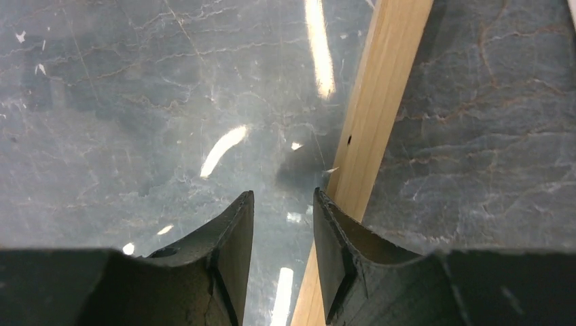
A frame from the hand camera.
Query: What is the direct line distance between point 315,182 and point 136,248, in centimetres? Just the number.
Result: 16.1
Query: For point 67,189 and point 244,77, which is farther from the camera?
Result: point 67,189
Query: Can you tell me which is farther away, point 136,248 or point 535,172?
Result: point 136,248
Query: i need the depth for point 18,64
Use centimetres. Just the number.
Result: 21.4
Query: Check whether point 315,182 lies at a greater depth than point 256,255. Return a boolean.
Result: False
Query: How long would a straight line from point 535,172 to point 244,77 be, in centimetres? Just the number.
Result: 13.9
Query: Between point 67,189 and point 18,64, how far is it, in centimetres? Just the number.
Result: 9.9
